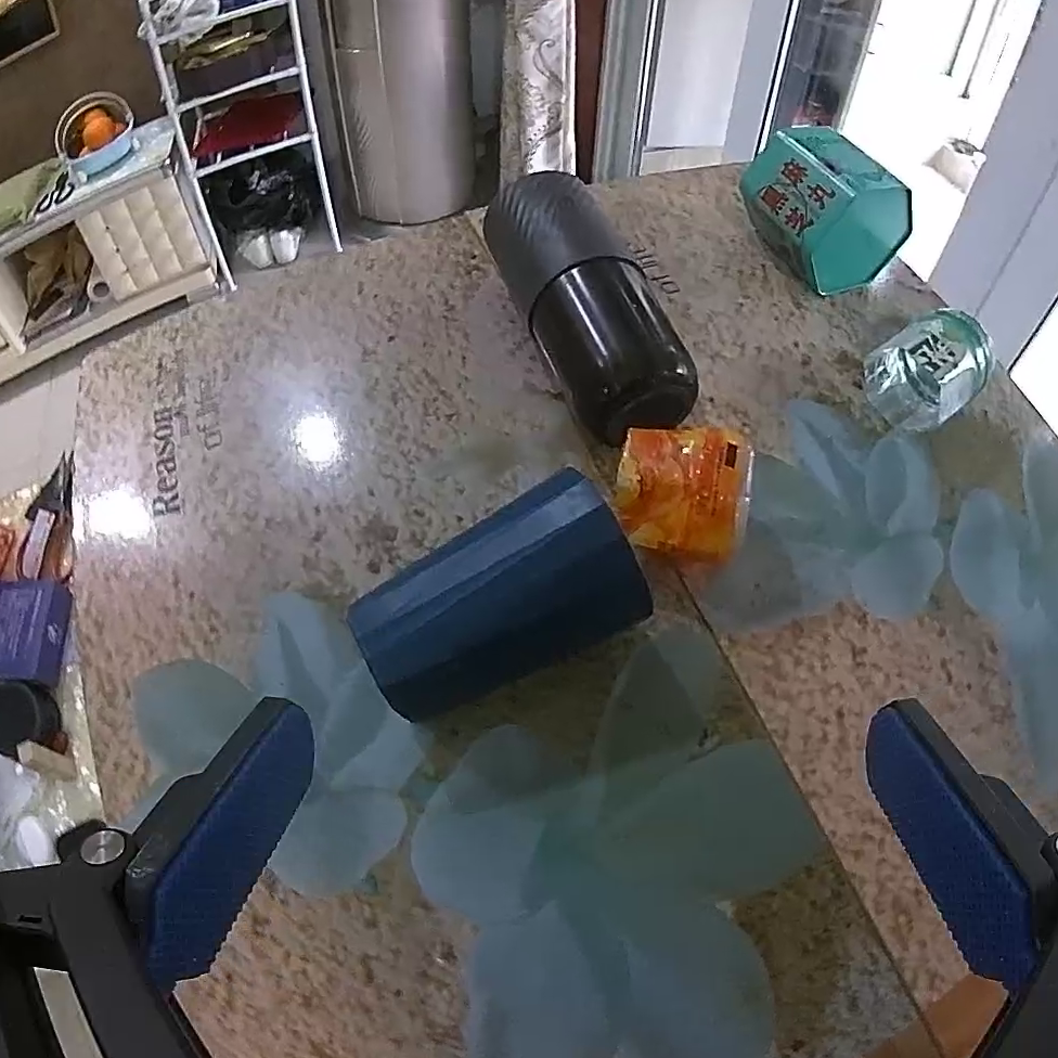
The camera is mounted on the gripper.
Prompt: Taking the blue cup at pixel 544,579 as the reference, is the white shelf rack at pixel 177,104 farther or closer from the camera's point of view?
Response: Farther.

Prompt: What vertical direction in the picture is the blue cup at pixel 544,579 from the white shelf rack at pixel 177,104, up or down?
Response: Down.

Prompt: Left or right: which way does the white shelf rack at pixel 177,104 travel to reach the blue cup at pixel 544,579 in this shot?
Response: Right.

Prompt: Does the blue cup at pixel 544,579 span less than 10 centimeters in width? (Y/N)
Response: Y.

